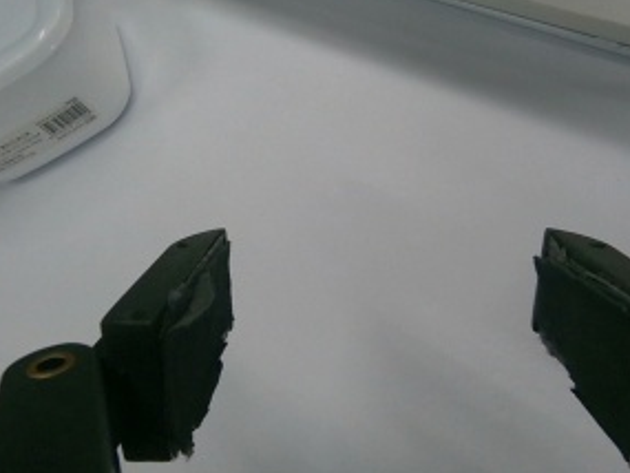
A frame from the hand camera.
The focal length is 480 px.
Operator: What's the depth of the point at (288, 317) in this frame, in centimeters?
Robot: 20.0 centimeters.
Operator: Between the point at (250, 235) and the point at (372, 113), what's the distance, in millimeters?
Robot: 82 millimeters.
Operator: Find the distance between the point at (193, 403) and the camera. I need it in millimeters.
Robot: 80 millimeters.
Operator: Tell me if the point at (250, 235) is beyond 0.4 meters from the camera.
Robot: No.
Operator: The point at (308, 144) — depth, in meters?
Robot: 0.234 meters.
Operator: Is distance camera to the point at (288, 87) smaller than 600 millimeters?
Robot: Yes.
